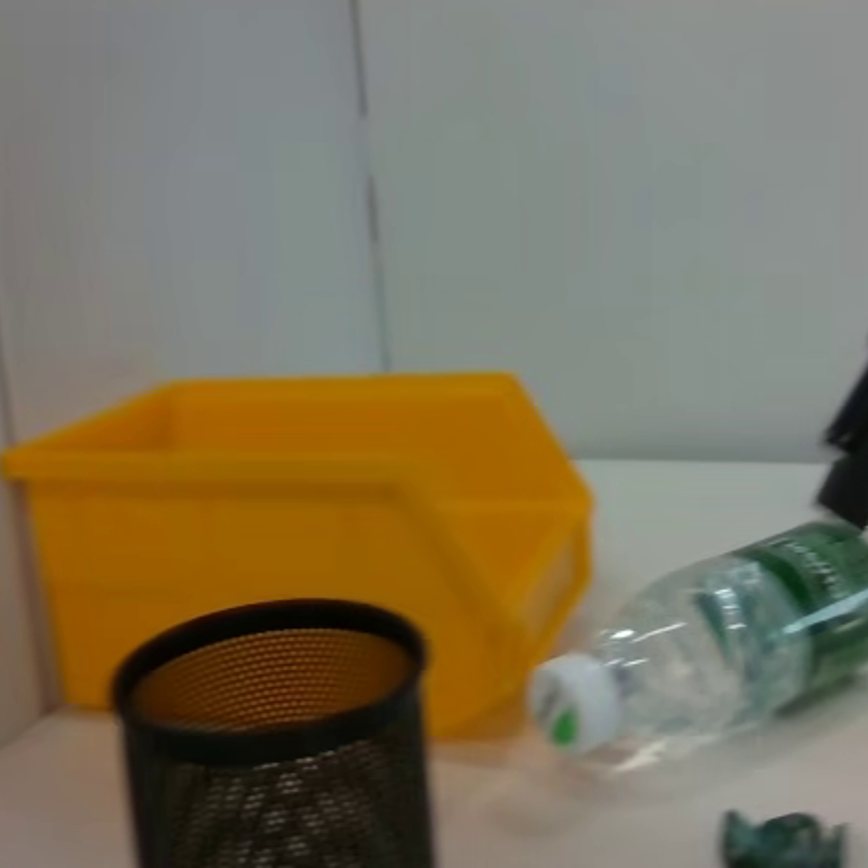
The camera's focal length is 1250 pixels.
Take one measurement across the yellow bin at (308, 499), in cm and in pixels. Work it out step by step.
Physical size: about 24.2 cm
Edge pixels: (34, 556), (590, 556)
Size in the image = 590 - 34 = 556 px
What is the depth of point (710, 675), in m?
0.451
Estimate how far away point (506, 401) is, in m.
0.570
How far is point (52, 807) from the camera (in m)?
0.476
